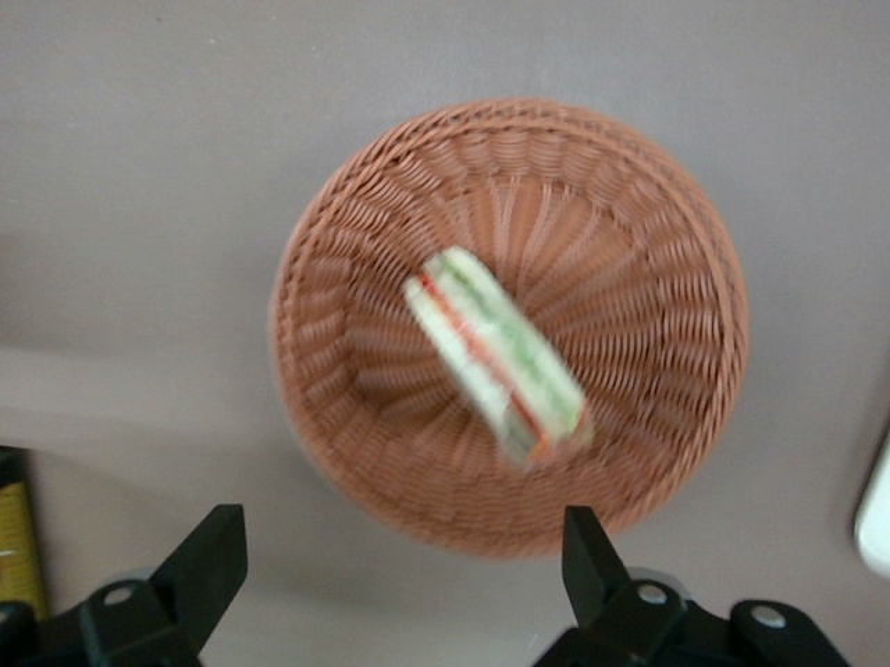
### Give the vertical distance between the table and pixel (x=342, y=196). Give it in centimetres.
5.8

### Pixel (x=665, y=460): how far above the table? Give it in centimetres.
4.7

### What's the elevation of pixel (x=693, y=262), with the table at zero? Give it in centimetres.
4.0

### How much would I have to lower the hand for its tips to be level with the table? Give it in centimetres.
23.5

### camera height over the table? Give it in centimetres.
37.7

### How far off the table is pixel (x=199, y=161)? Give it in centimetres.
0.0

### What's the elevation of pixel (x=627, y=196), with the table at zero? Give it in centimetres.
3.0

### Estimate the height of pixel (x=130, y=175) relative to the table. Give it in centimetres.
0.0

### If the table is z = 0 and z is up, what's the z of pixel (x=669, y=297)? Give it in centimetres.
2.1

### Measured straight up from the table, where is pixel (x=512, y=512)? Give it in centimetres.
3.6

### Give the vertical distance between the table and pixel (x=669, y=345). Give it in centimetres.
2.0

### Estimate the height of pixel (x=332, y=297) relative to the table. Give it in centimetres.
2.9

